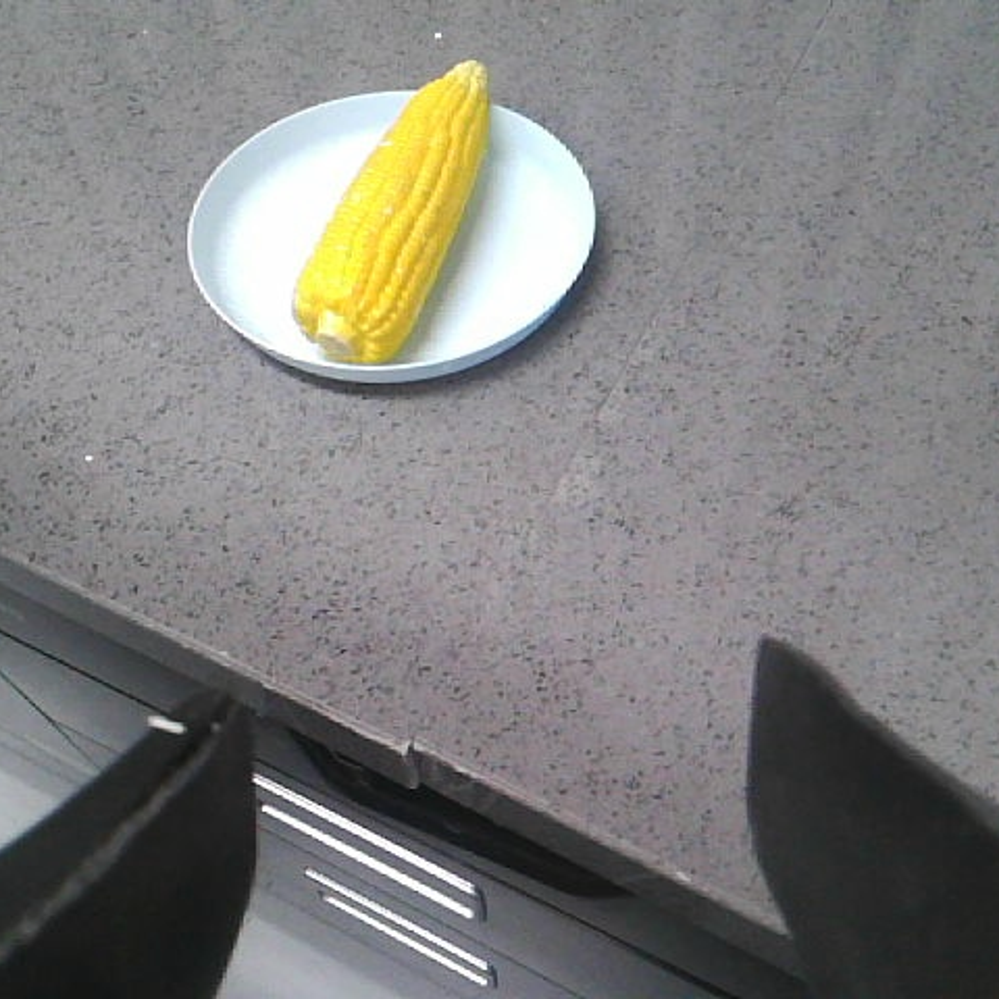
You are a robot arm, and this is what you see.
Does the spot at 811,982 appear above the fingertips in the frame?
No.

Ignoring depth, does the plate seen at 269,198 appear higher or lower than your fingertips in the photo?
Higher.

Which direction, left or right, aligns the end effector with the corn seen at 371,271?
Left.

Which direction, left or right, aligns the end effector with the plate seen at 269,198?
Left.

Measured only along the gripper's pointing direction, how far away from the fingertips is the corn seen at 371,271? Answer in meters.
Approximately 0.31 m.

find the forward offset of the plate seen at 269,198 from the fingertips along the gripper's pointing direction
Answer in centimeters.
Approximately 41 cm.

